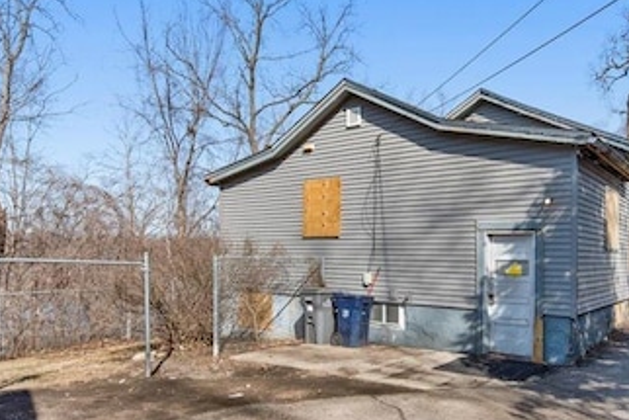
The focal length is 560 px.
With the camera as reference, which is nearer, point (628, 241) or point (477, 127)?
point (477, 127)

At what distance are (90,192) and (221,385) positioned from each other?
31.9 ft

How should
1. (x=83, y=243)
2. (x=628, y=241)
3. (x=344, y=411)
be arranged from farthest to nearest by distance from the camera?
(x=83, y=243) → (x=628, y=241) → (x=344, y=411)

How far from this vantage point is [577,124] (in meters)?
10.9

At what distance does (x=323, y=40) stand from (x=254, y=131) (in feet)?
16.6

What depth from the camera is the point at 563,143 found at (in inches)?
317

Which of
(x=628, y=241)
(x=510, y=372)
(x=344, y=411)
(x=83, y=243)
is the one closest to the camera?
(x=344, y=411)

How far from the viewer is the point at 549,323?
8144 mm

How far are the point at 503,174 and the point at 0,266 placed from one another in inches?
433

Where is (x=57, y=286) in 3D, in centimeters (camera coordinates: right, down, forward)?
(-521, 162, 1224)

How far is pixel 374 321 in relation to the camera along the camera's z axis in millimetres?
10627

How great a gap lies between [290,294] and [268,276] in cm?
59

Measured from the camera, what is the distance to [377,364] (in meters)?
8.68

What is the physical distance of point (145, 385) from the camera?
7.72 metres

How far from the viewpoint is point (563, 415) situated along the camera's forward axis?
5588 millimetres

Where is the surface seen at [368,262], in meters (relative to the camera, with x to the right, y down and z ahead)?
(1.10, 1.05, 10.81)

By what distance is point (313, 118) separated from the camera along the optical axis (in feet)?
38.8

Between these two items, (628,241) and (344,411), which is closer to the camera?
(344,411)

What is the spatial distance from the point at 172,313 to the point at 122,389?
2758 millimetres

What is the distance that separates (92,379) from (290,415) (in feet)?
11.9

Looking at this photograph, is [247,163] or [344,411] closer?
[344,411]

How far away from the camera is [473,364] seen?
328 inches

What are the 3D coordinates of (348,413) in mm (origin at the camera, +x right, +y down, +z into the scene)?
(397, 2246, 6002)
